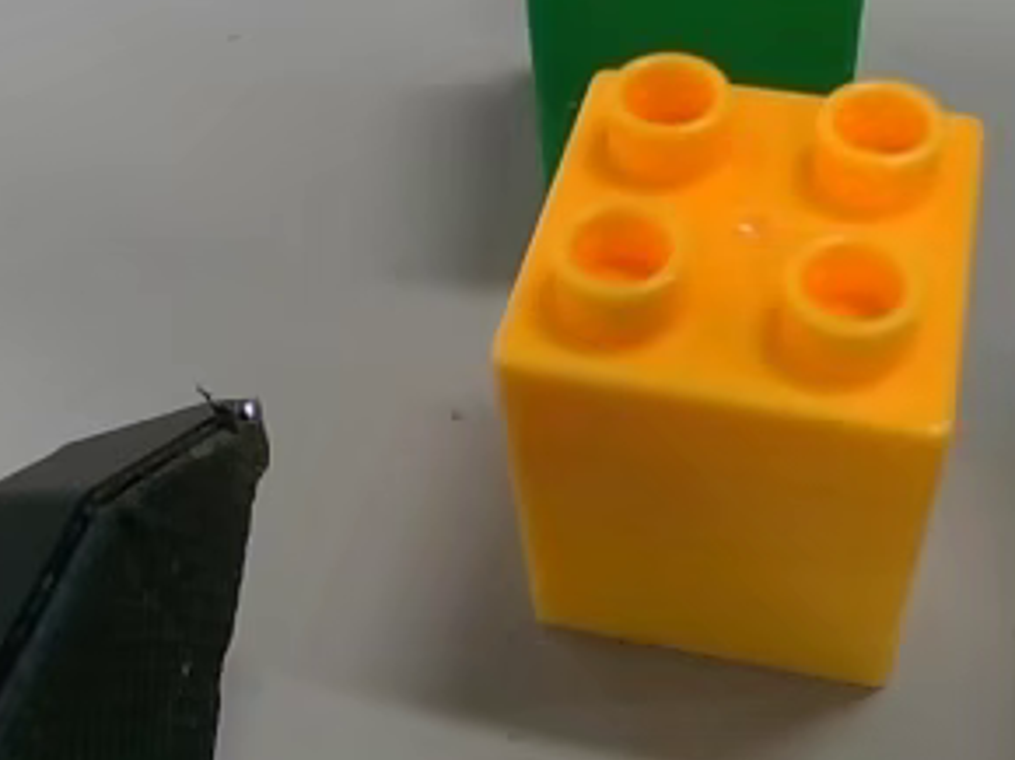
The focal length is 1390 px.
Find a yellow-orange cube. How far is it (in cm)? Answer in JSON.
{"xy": [740, 302], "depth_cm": 9.6}
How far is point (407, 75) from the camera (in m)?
0.17
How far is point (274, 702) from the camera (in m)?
0.11
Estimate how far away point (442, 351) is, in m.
0.14
